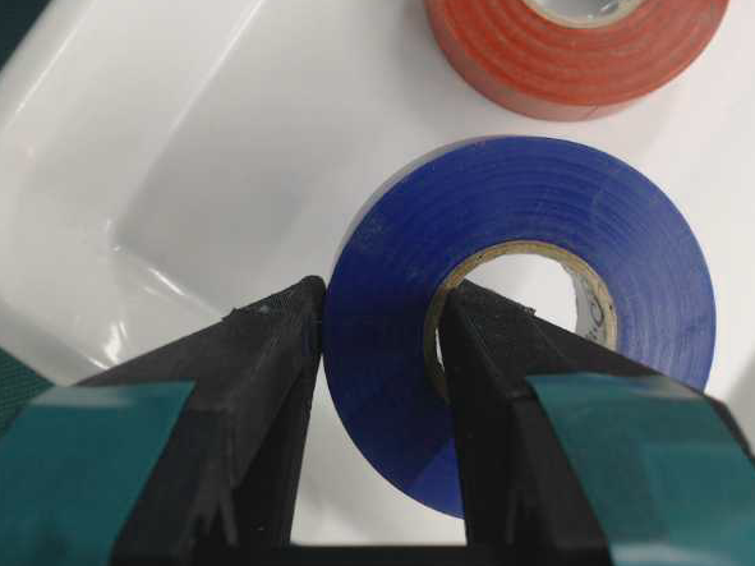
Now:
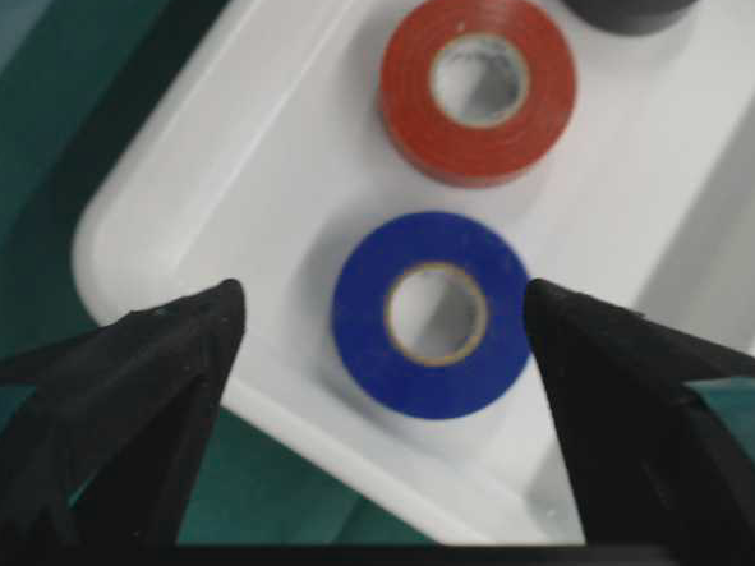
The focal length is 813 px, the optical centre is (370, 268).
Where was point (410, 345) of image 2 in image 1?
hidden
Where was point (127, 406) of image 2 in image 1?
on the gripper
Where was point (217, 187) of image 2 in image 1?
[176, 107]
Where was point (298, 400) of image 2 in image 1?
hidden
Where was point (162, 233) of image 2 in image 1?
[88, 177]
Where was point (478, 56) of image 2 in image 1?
out of view
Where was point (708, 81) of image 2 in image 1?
out of view
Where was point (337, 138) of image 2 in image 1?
[359, 38]
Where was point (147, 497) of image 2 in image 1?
on the gripper
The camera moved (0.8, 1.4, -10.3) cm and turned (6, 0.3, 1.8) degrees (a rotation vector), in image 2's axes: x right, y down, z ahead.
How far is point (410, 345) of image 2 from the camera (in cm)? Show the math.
In image 1: hidden, so can't triangulate
Depth ≈ 31.0 cm
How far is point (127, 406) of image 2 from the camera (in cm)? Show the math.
In image 1: it moves with the camera, so can't triangulate
Depth ≈ 10.6 cm
